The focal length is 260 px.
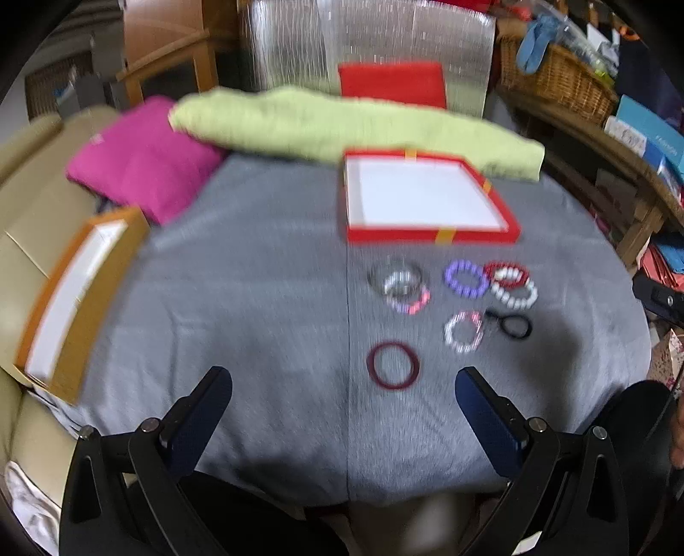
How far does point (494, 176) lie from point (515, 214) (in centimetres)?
16.8

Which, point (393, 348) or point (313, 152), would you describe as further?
point (313, 152)

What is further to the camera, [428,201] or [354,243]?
[428,201]

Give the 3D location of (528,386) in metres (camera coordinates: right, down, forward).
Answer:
(0.198, 0.098, 0.213)

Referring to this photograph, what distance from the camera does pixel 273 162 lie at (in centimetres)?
50.8

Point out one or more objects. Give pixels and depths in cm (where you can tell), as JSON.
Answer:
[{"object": "red tray", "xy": [432, 236], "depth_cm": 33.0}, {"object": "orange box", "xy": [73, 295]}, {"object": "magenta cushion", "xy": [141, 158], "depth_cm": 36.6}, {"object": "black hair tie", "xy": [515, 325]}, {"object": "pink-white bracelet", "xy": [464, 332]}, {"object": "red bead bracelet", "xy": [507, 274]}]

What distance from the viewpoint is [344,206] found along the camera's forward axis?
1.301 feet

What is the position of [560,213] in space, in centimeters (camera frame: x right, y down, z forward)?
(49.9, -18.2, 42.0)

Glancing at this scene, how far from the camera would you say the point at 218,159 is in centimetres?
49.5

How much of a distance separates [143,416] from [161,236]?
30.9 centimetres

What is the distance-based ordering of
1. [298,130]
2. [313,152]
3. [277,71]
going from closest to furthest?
[298,130], [313,152], [277,71]

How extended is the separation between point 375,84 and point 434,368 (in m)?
0.99

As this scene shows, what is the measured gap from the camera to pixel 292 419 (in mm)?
214

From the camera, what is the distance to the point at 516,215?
0.40 meters

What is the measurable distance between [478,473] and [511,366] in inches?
4.60

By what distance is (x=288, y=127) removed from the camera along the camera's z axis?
431 millimetres

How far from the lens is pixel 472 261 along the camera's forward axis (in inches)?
12.43

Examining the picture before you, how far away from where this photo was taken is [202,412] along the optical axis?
78 mm
